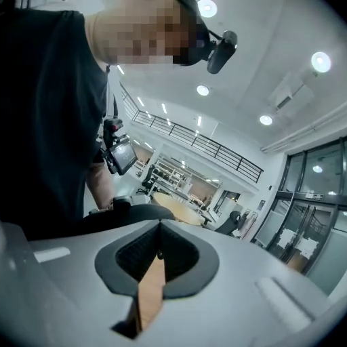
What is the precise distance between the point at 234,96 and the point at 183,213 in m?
4.177

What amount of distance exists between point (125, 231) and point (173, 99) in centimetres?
519.6

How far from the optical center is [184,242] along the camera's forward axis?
0.237ft

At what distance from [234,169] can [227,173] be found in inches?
12.66

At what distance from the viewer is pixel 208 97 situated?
3.419 metres

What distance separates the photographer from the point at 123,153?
0.946ft

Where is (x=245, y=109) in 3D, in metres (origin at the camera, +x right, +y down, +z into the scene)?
(2.806, -2.376, 3.156)

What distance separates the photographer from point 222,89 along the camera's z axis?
2.889m

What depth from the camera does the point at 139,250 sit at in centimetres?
7.4

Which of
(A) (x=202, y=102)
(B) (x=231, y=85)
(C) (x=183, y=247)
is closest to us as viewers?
(C) (x=183, y=247)

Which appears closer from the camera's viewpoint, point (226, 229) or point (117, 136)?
point (117, 136)

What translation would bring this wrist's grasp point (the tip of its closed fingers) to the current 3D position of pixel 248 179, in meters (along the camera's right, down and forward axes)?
(3.257, 0.240, 3.899)

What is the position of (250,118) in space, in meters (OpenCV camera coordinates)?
(3.141, -2.138, 3.339)

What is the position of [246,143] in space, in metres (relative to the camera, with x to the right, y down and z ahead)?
(3.352, -1.336, 4.159)

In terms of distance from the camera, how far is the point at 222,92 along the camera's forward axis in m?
3.036

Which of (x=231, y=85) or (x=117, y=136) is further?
(x=231, y=85)

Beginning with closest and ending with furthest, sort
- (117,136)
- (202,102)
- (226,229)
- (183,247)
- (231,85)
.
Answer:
(183,247)
(117,136)
(226,229)
(231,85)
(202,102)

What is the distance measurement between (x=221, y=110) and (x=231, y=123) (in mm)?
742

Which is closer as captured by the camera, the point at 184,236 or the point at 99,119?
the point at 184,236

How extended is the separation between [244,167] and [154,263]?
4880 mm

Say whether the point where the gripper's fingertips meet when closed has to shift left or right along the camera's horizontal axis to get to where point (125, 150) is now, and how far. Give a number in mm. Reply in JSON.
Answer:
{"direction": "left", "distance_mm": 130}

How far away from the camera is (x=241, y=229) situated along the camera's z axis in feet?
11.201

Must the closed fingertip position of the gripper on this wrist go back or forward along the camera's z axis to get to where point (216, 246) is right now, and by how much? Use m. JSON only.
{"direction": "back", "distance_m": 0.045}

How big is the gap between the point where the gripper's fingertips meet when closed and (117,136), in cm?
27.1

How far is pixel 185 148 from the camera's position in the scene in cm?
455.3

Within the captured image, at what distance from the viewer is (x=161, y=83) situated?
3419 millimetres

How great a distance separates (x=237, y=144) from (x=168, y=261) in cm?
526.2
